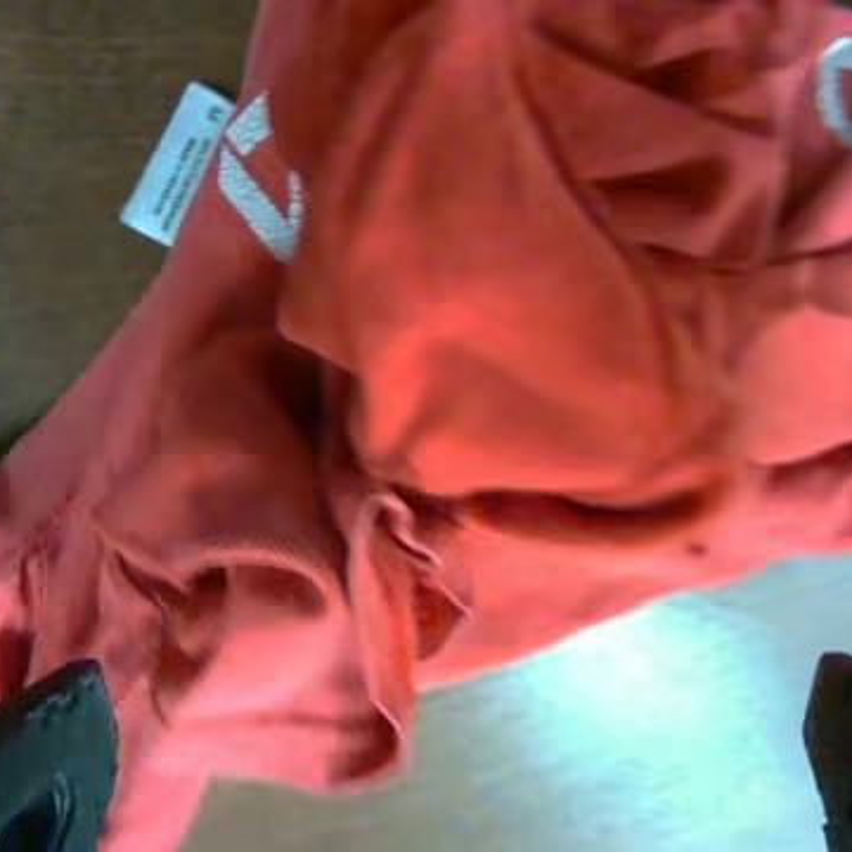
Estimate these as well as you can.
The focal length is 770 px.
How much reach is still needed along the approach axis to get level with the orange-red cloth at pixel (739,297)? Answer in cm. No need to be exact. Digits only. 9
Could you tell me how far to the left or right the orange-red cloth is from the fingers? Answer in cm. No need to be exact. right 6
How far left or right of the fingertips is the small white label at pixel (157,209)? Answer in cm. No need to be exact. left 7
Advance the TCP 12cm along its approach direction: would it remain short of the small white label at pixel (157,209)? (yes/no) no
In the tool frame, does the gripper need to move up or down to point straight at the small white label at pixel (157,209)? up
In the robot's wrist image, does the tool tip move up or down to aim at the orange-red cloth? up
